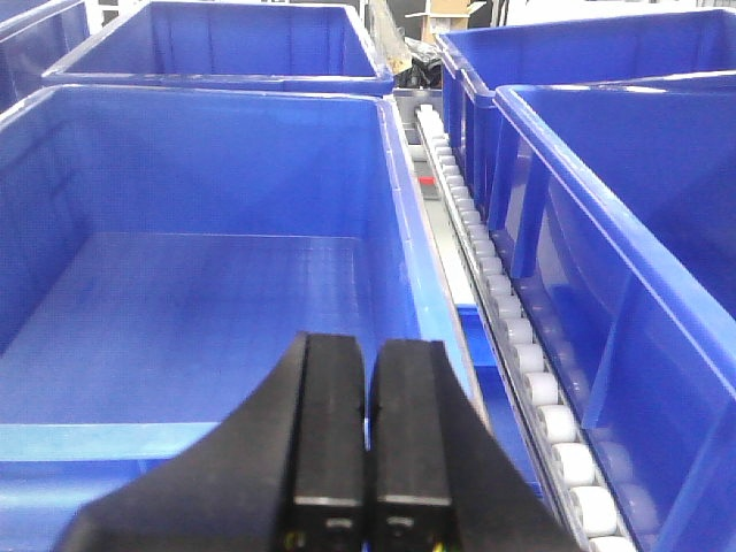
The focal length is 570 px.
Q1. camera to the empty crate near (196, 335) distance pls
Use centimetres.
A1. Close to 48.5 centimetres.

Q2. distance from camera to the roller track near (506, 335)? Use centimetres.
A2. Approximately 53.2 centimetres.

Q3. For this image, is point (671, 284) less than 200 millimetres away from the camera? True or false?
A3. False.

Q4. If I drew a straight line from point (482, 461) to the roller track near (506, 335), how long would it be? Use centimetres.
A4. Looks like 46.7 centimetres.

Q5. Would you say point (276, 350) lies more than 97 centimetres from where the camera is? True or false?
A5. False.

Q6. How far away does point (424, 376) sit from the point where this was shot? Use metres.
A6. 0.106 metres.

